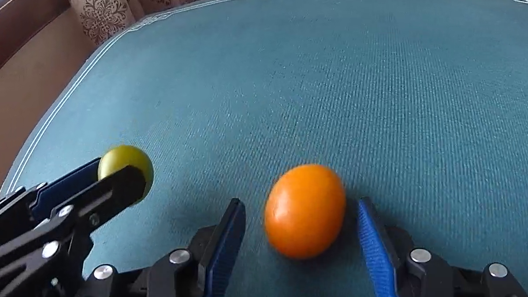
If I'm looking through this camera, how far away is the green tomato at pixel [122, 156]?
124 millimeters
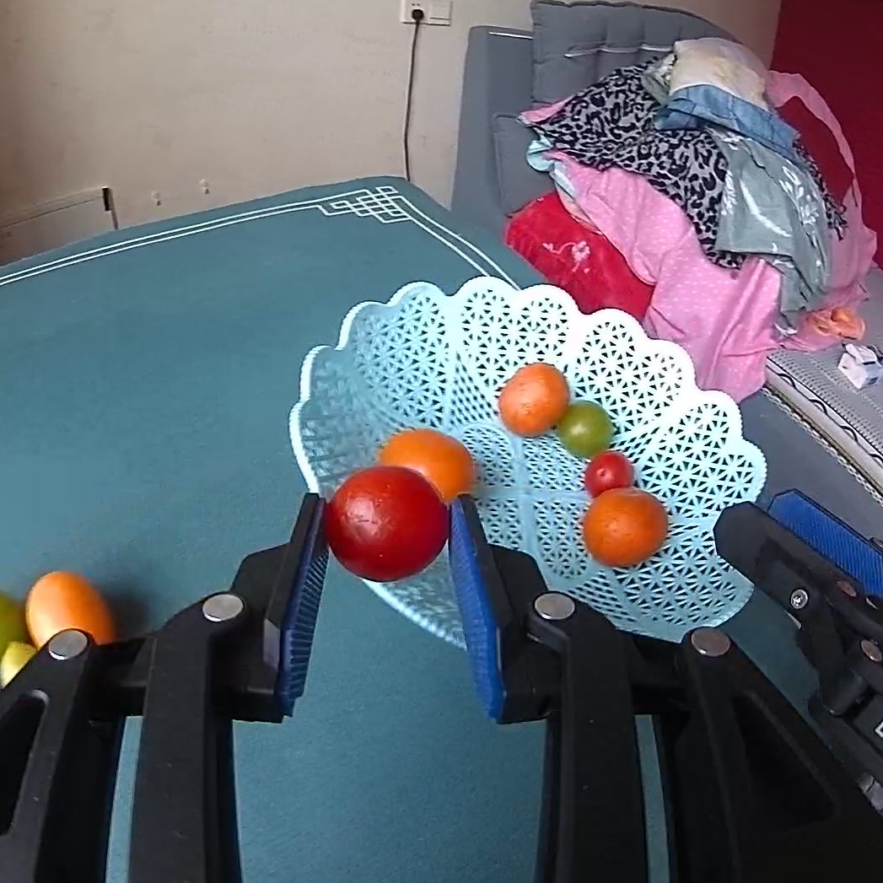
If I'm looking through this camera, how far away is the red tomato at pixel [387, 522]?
114 millimeters
